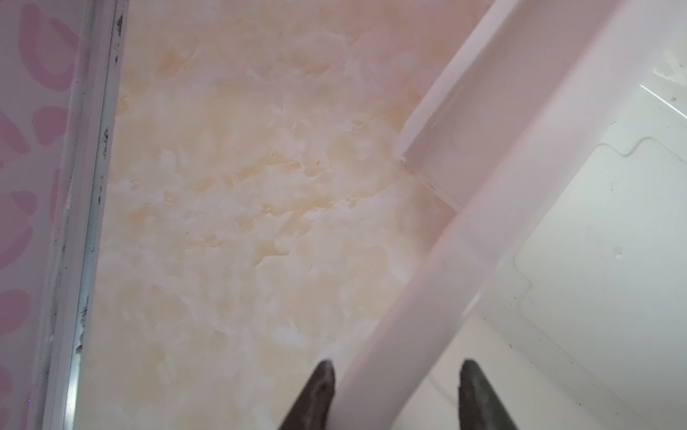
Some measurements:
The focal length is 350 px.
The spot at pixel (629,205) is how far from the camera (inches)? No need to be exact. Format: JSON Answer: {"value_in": 8}
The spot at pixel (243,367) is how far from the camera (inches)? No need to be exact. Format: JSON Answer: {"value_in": 11}
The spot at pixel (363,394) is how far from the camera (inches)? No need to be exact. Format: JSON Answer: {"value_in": 3}
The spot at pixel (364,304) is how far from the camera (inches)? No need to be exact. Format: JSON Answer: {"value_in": 10}
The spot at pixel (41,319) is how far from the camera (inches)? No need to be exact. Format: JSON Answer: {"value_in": 14}
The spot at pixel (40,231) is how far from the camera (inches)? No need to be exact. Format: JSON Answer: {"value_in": 14}
